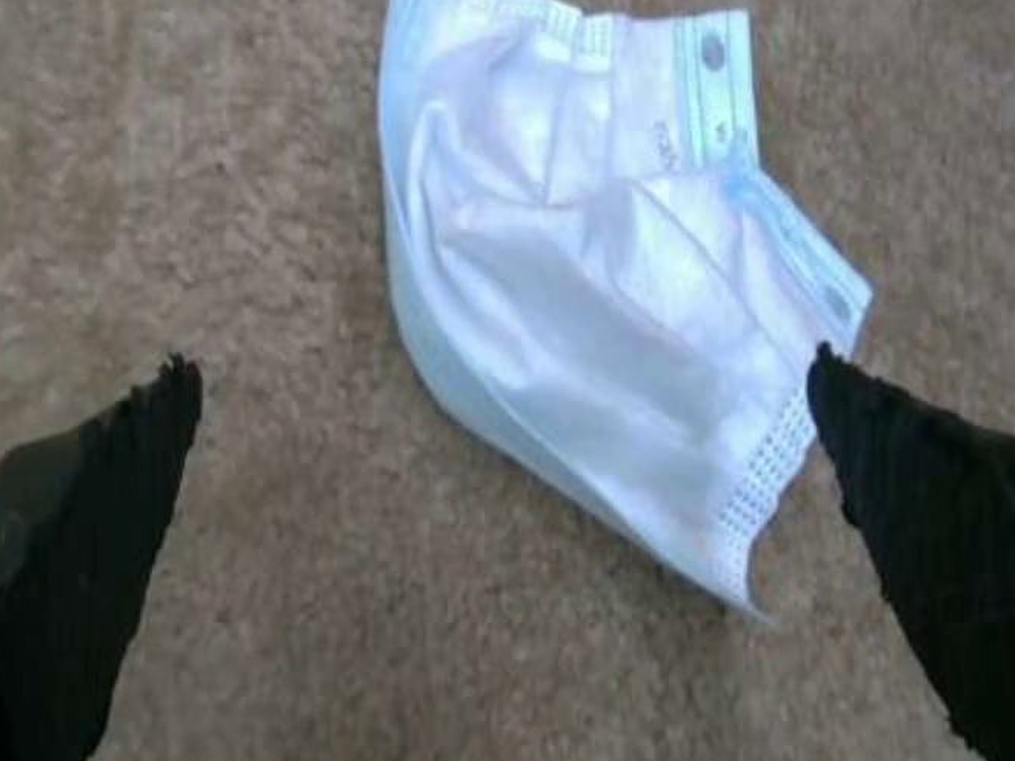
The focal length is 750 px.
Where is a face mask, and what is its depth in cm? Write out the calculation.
Position in the image: (609, 314)
Edges: (381, 162), (849, 354)
Size in pixels = sqrt((849 - 381)**2 + (354 - 162)**2) = 506 px
Actual size ~ 10.6 cm
Depth = focal length * actual size / size in pixels = 750 * 10.6 / 506 = 15.7 cm
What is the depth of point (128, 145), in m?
0.156
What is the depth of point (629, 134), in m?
0.166
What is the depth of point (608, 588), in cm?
14.9
